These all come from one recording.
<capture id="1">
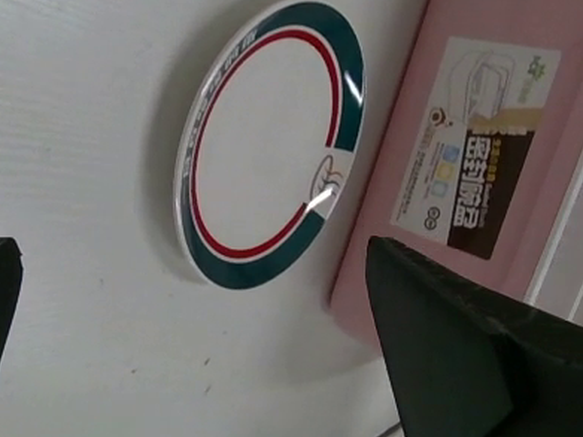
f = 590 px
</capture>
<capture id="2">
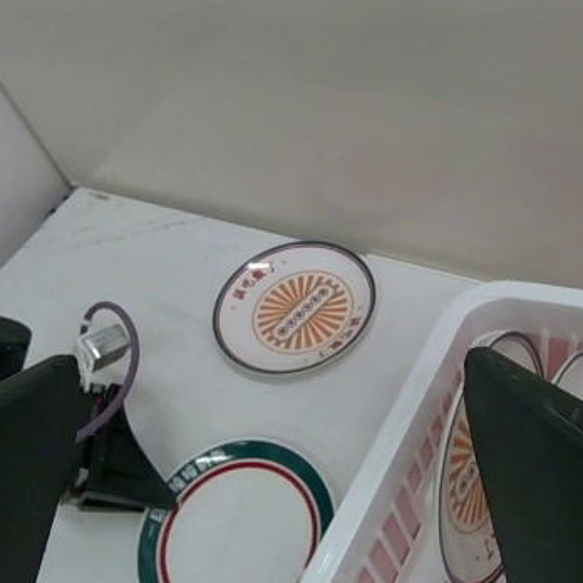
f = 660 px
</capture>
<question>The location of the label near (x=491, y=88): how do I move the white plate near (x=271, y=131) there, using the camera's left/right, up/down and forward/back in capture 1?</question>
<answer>Right 0.161 meters, up 0.036 meters, forward 0.052 meters.</answer>
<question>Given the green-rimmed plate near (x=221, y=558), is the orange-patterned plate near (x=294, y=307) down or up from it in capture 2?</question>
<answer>Up.</answer>
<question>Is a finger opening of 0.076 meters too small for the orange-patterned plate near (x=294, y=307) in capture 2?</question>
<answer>Yes.</answer>
